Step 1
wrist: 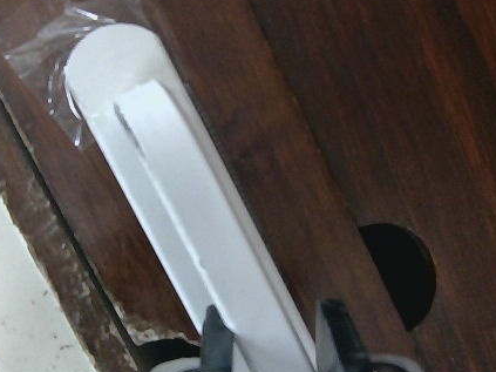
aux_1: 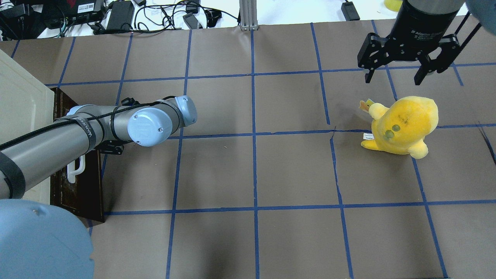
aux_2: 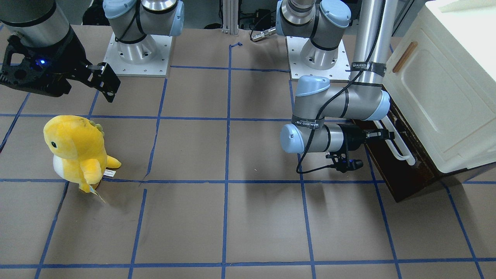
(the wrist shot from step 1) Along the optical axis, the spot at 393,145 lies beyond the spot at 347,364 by 2.3 inches.
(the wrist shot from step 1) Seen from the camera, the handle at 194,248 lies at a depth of 5.2 inches.
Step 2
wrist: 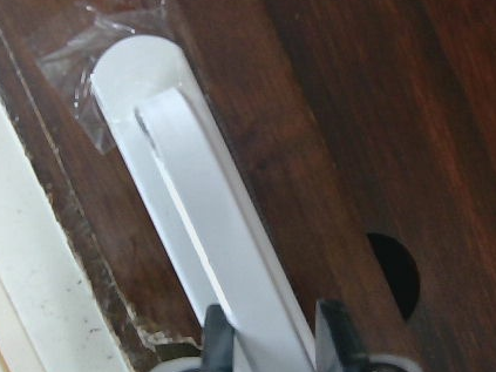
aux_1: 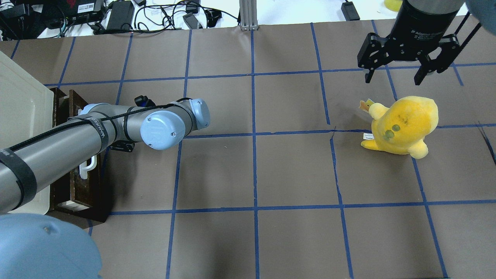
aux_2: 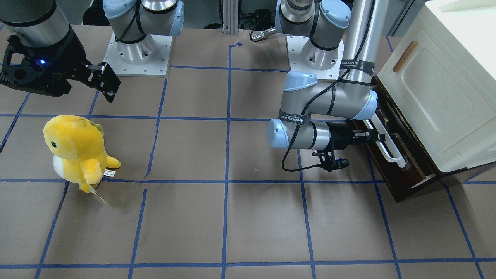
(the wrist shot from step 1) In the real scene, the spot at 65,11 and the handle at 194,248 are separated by 3.2 inches, point to point.
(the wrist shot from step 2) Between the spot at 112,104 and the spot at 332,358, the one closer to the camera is the spot at 332,358.
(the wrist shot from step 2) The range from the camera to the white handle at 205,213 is 5.9 inches.
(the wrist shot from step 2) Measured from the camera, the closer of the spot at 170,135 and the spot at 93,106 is the spot at 170,135.
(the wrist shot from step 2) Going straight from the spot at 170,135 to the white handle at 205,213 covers 0.9 inches.
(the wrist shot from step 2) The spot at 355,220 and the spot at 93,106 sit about 3.9 inches from each other.
